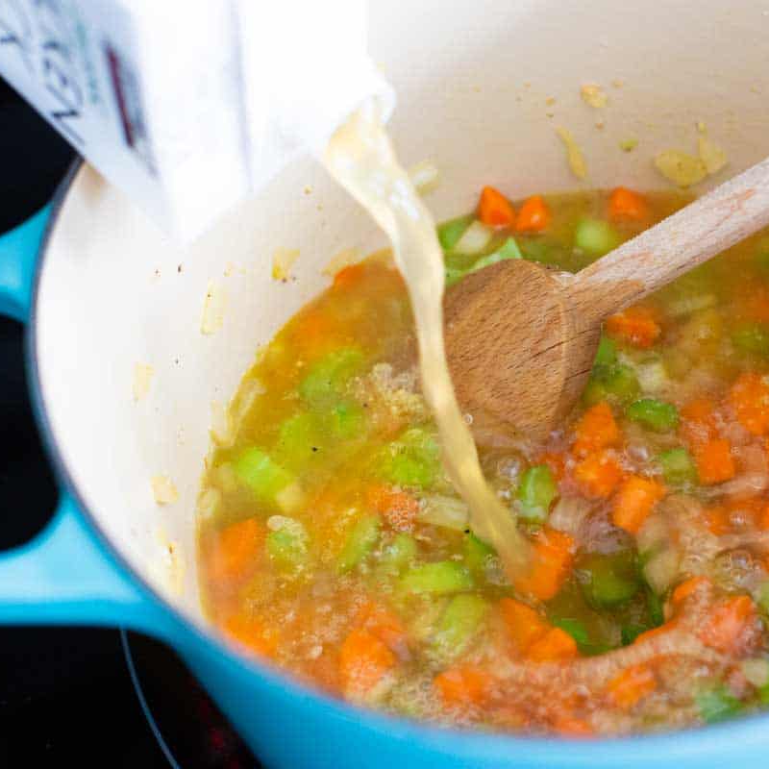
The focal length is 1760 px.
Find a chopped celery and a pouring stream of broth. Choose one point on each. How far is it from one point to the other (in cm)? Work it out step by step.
Chopped celery: pixel (438, 578), depth ≈ 43.0 cm
Pouring stream of broth: pixel (423, 286), depth ≈ 41.1 cm
Offset across the image ≈ 7.0 cm
Depth offset = 43.0 - 41.1 = 1.9 cm
Straight-line distance = √(offset across the image² + depth offset²) = √(7.0² + 1.9²) = 7.3 cm
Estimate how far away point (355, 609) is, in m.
0.427
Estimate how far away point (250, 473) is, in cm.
45.8
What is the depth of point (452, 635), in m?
0.417
